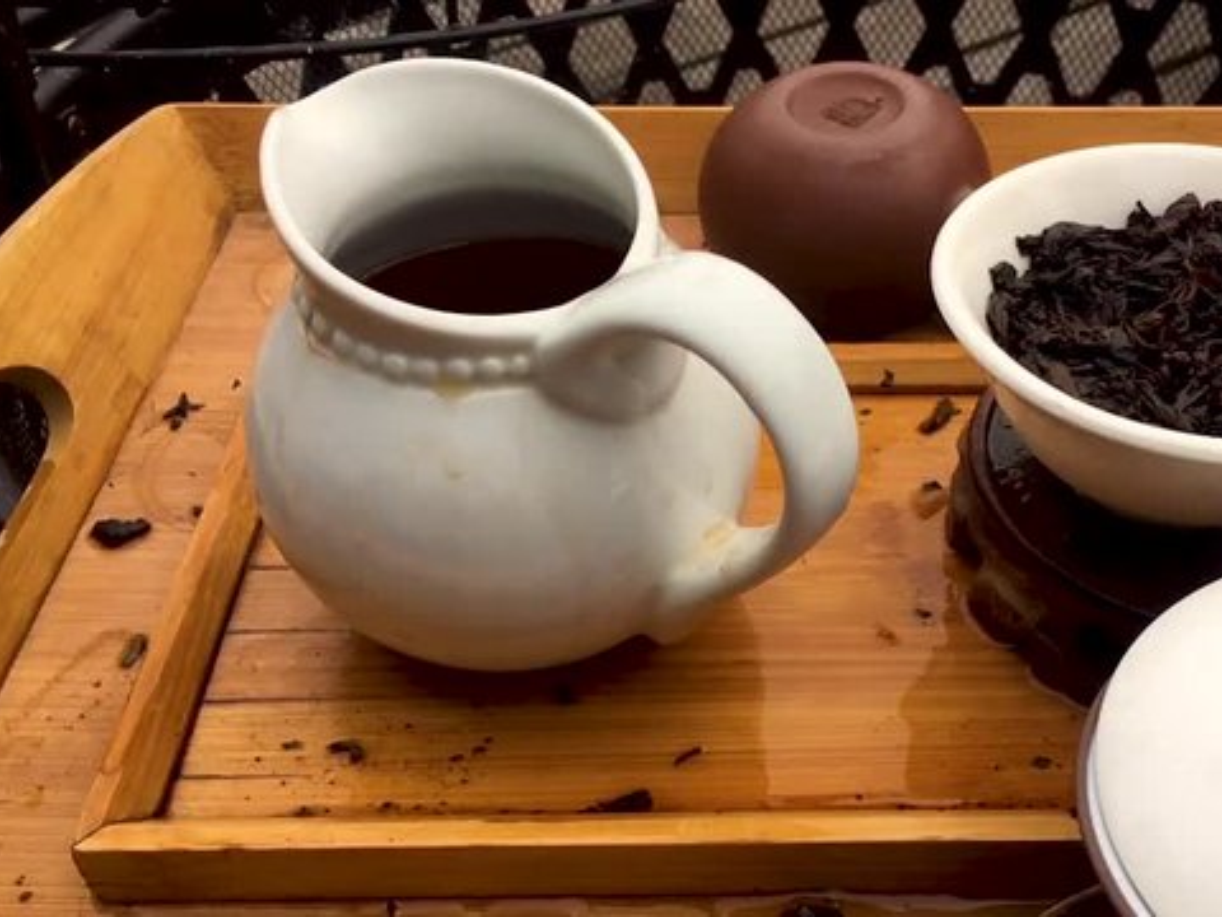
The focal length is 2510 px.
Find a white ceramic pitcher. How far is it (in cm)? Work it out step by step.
Location: (523, 406)
Endpoints: (268, 126), (721, 594)
Size in pixels = sqrt((721 - 268)^2 + (594 - 126)^2) = 651 px
Physical size: about 11.4 cm
Distance = focal length * physical size / size in pixels = 2510 * 11.4 / 651 = 44.0 cm
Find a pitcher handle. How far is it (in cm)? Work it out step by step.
Location: (762, 380)
Endpoints: (675, 258), (787, 564)
Size in pixels = sqrt((787 - 675)^2 + (564 - 258)^2) = 326 px
Physical size: about 5.4 cm
Distance = focal length * physical size / size in pixels = 2510 * 5.4 / 326 = 41.6 cm
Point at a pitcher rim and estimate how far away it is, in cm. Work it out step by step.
Location: (423, 312)
Endpoints: (276, 225), (653, 189)
Size in pixels = sqrt((653 - 276)^2 + (225 - 189)^2) = 379 px
Physical size: about 6.4 cm
Distance = focal length * physical size / size in pixels = 2510 * 6.4 / 379 = 42.4 cm
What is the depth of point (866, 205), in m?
0.56
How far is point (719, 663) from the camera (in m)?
0.49
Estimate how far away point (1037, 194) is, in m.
0.52
